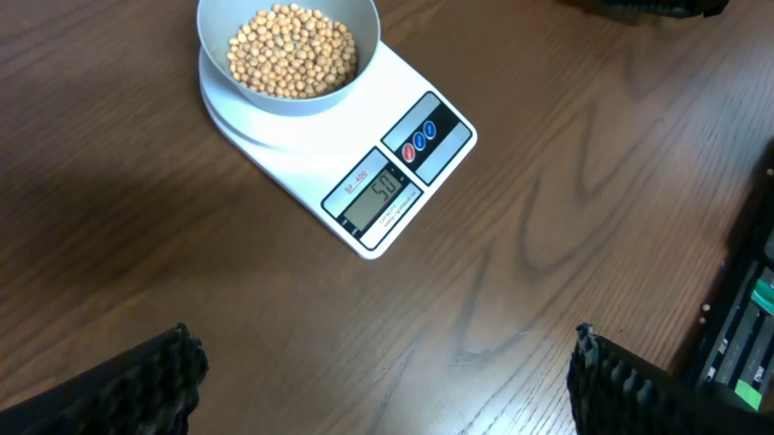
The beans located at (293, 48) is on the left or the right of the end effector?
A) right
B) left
B
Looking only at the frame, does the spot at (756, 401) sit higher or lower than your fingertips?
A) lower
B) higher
A
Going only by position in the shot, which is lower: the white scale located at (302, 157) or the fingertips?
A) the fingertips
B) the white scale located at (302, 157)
A
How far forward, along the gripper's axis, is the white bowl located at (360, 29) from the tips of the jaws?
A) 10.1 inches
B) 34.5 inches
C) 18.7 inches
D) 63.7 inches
A
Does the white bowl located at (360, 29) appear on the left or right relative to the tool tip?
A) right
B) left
B
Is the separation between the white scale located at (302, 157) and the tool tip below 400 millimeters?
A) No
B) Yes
B
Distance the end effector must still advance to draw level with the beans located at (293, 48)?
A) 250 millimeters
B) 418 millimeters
A
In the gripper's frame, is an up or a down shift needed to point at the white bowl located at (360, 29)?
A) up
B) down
A
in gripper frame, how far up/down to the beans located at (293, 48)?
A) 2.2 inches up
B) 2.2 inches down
A
